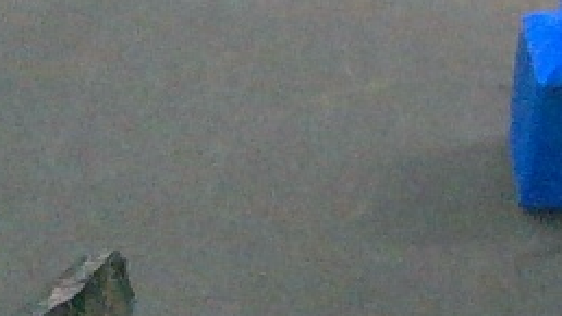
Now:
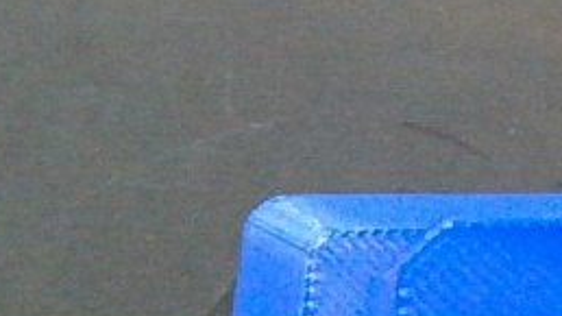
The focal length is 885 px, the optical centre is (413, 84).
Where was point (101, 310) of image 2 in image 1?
[261, 217]
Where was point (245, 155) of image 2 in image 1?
[366, 107]
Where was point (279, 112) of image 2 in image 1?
[392, 75]
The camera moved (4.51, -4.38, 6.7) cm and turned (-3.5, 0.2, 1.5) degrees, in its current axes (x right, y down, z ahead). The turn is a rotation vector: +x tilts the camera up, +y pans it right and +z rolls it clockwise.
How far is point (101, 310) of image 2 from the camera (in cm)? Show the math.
In image 1: (261, 217)
Lens distortion: small
Corrected for the turn = (261, 217) rotated by (3.5, -0.2, -1.5) degrees = (262, 166)
Shift in x = 262 - 101 = 161 px
Pixels from centre = 262 - 413 = -151 px
Depth = (focal length * move right - pixels from centre * move ahead) / shift = (885 * 4.51 - (-151) * 6.7) / 161 = (3991.35 - (-1011.7)) / 161 = 5003.05 / 161 = 31.1 cm
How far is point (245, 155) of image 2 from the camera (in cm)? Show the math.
In image 1: (366, 107)
Lens distortion: small
Corrected for the turn = (366, 107) rotated by (3.5, -0.2, -1.5) degrees = (363, 54)
Shift in x = 363 - 245 = 118 px
Pixels from centre = 363 - 413 = -50 px
Depth = (focal length * move right - pixels from centre * move ahead) / shift = (885 * 4.51 - (-50) * 6.7) / 118 = (3991.35 - (-335)) / 118 = 4326.35 / 118 = 36.7 cm
